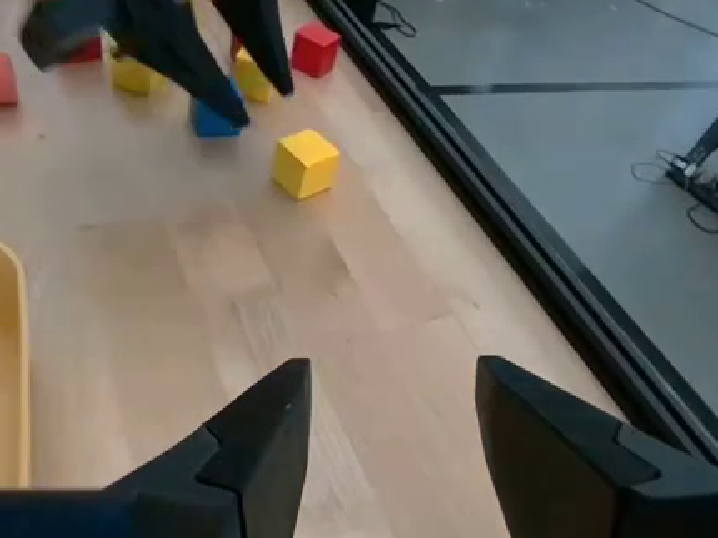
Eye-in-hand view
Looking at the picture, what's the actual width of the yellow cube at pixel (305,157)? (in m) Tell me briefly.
Measured across, the yellow cube at pixel (305,157) comes to 0.045m.
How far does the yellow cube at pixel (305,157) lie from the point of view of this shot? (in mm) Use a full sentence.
Seen from the camera, the yellow cube at pixel (305,157) lies at a depth of 339mm.
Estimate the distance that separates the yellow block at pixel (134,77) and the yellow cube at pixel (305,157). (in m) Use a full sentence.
The yellow cube at pixel (305,157) lies at a distance from the yellow block at pixel (134,77) of about 0.149m.
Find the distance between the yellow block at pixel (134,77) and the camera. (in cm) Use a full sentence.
The estimated depth of the yellow block at pixel (134,77) from the camera is 38.2cm.
